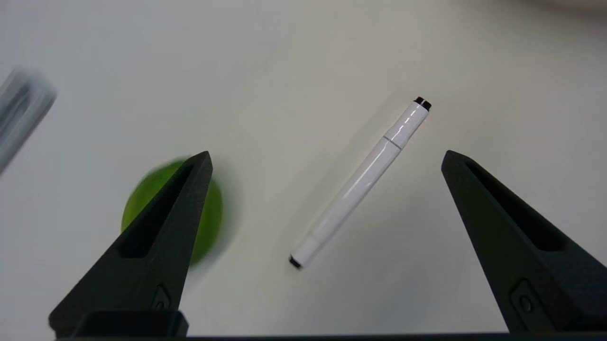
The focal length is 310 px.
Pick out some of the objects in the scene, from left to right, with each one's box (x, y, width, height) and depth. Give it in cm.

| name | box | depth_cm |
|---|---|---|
| gray metallic object | [0, 71, 56, 103] | 28.2 |
| green ball | [121, 158, 102, 109] | 21.9 |
| white marker pen | [289, 97, 142, 172] | 22.7 |

